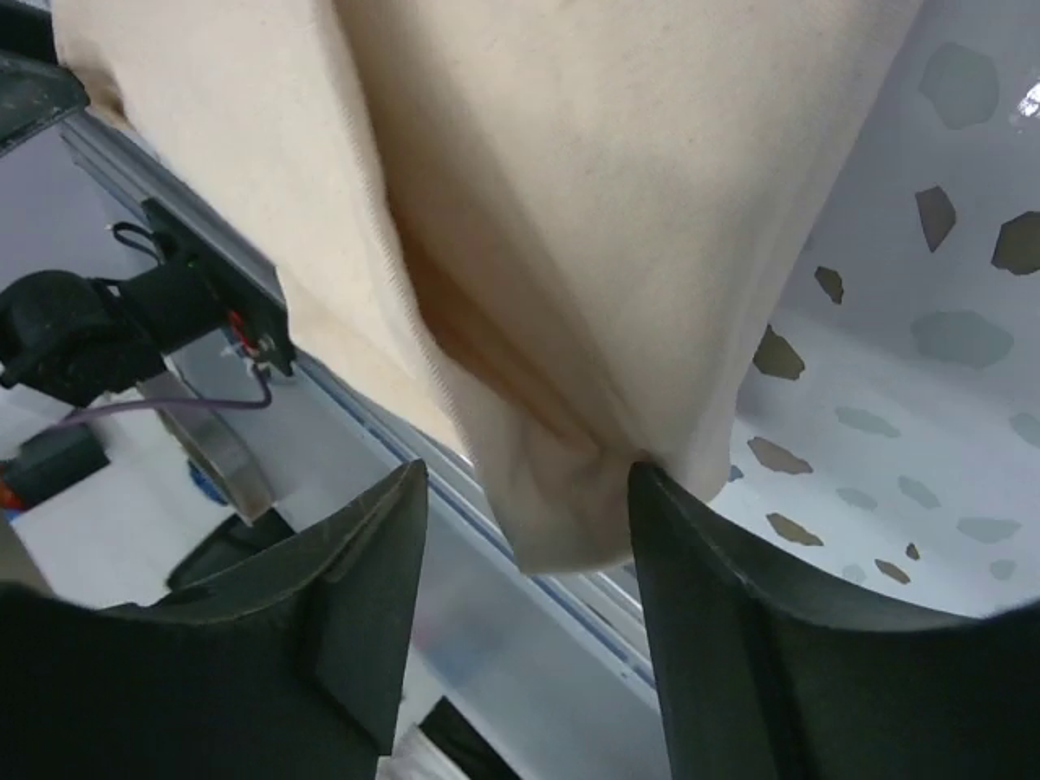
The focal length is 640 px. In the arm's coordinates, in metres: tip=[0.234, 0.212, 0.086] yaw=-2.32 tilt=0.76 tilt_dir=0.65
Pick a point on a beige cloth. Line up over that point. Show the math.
Beige cloth: pixel (532, 212)
Spot straight below the gripper: (710, 326)
Offset right in the picture ≈ -0.006 m
Offset up in the picture ≈ 0.062 m
Picture right, in the arm's axes = (cos(yaw), sin(yaw)) = (cos(-2.32), sin(-2.32)) = (-0.681, -0.732)
Picture up, in the arm's axes = (-sin(yaw), cos(yaw)) = (0.732, -0.681)
Move = offset right · picture right + offset up · picture up = -0.006 · (-0.681, -0.732) + 0.062 · (0.732, -0.681) = (0.049, -0.038) m
Target = tip + move = (0.234, 0.212) + (0.049, -0.038) = (0.283, 0.174) m
Length of the move = √(0.049² + (-0.038)²) = 0.062 m
Already lined up (within 0.02 m)? 0.062 ≥ 0.02, so no
